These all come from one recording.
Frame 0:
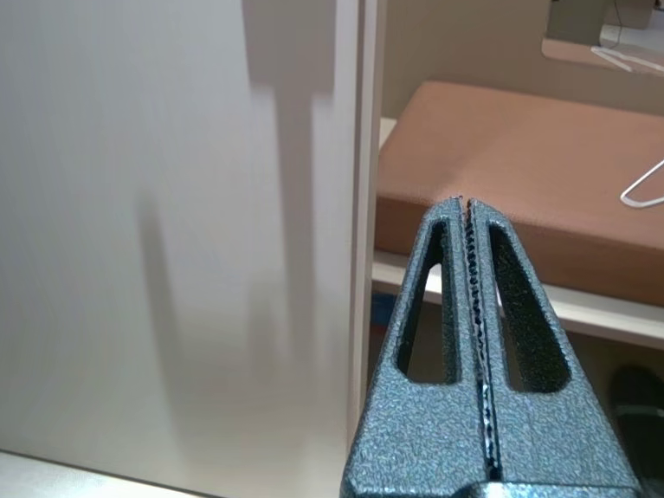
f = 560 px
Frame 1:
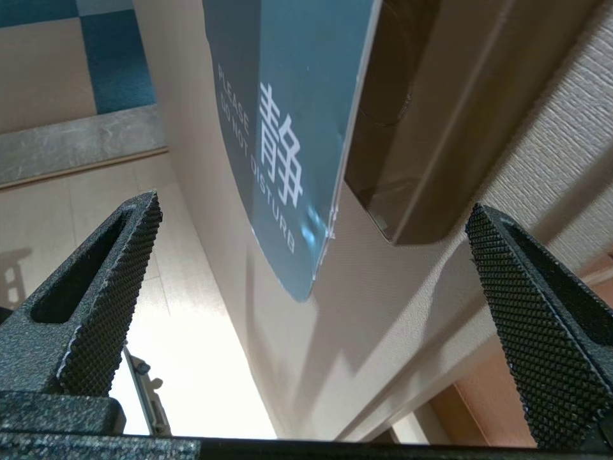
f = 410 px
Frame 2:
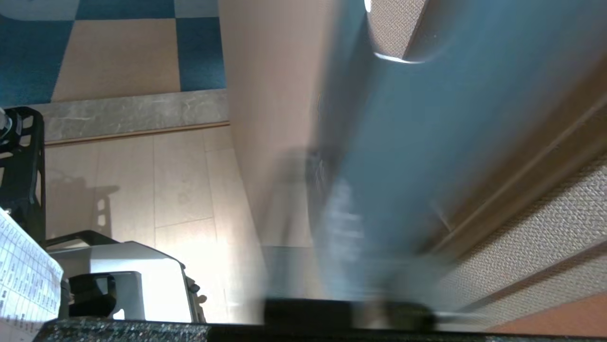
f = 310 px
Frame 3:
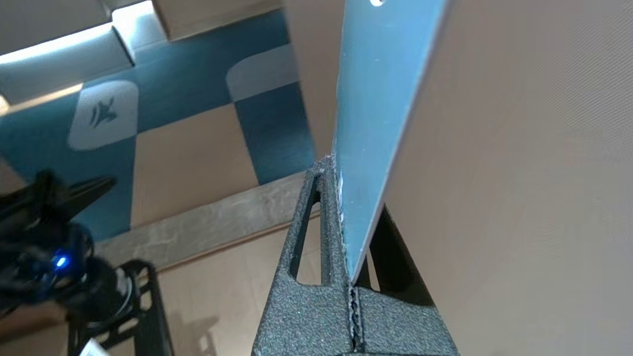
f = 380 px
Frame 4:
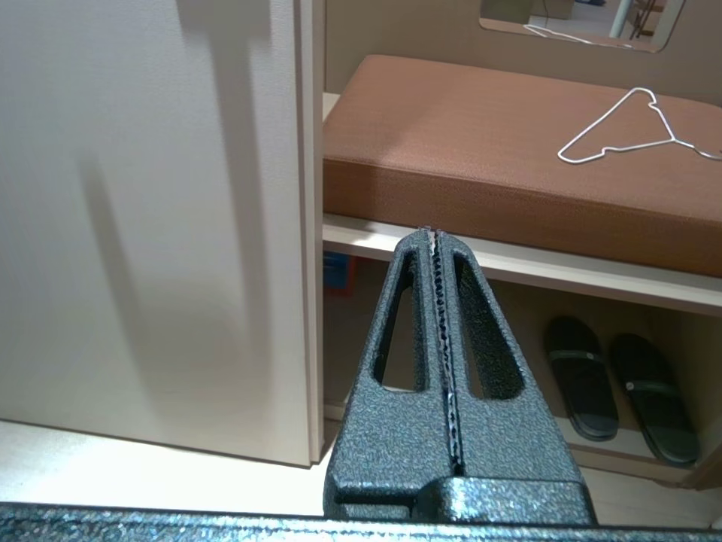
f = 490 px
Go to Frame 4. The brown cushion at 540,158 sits 637 mm from the camera.
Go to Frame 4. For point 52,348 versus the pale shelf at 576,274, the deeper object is point 52,348.
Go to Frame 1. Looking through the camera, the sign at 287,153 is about 100 mm away.
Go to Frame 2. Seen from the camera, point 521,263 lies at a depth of 116 mm.
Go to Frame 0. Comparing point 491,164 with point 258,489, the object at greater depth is point 258,489.
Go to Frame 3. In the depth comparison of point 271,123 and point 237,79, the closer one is point 271,123.
